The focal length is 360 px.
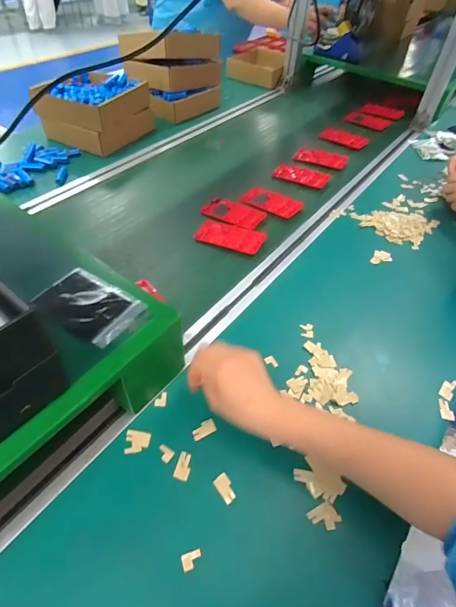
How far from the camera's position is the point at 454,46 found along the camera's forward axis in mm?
877

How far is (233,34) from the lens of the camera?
4.470 feet

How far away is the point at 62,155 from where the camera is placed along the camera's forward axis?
80.3cm

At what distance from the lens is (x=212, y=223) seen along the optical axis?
0.69 meters

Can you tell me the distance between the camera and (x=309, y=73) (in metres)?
1.24

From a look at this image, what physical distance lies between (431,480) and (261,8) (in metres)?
1.42

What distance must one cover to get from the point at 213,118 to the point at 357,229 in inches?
22.19

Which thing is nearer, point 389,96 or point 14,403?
point 14,403

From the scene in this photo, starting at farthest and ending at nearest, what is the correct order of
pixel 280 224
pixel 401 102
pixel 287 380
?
pixel 401 102 > pixel 280 224 > pixel 287 380

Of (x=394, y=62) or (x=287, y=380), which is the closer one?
(x=287, y=380)

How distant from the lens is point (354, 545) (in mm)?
359

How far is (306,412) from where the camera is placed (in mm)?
374

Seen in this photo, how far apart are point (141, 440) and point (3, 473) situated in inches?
5.87

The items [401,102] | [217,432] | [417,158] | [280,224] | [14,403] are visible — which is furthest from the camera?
[401,102]

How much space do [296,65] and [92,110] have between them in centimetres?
70.8

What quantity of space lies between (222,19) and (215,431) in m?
1.48

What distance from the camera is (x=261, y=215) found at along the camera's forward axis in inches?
27.79

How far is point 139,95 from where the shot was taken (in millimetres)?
850

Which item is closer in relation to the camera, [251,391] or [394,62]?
[251,391]

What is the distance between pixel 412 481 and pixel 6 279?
459mm

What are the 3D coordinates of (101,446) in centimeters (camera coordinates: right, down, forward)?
(-14.2, 16.1, 40.9)

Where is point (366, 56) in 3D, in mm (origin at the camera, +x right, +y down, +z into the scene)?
(551, -986, 1457)

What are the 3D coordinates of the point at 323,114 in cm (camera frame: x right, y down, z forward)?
(27.7, -54.9, 105.6)
